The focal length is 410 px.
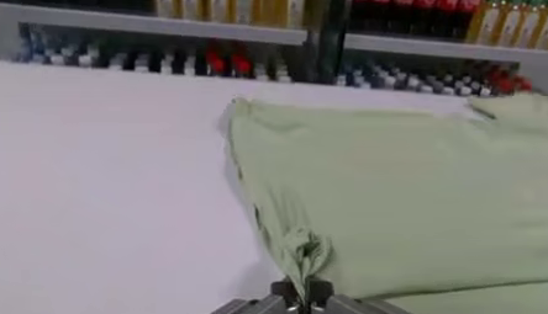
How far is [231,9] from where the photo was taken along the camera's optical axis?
111.4 cm

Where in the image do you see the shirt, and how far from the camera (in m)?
(460, 193), 0.313 m

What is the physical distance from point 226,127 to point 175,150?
6.5cm

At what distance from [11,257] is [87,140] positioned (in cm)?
13.1

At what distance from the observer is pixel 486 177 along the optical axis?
338 mm

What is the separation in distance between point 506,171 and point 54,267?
0.351m

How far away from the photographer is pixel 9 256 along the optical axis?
218 mm

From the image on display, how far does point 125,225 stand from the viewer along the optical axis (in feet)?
0.825

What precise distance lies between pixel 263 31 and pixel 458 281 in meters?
0.963

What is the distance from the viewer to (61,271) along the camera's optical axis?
0.704 feet

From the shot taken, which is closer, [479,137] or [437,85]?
[479,137]

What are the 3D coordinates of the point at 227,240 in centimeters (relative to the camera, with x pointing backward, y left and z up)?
(-25.4, 2.9, -5.3)

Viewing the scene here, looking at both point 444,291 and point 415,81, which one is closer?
point 444,291

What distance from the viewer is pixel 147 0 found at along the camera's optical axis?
1.076 meters

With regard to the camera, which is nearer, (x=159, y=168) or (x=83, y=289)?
(x=83, y=289)

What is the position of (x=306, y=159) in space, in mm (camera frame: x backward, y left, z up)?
(-330, -26, -3)

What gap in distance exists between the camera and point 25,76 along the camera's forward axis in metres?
0.416

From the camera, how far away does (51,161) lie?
11.77 inches
